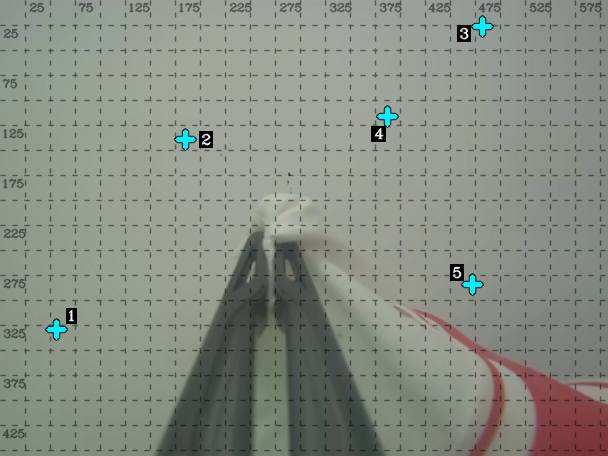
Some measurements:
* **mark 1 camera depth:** 13.8in
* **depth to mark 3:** 18.3in
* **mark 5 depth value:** 17.4in
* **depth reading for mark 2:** 14.8in
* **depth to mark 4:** 16.7in
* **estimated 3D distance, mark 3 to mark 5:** 15.2in
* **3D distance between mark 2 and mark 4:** 10.7in
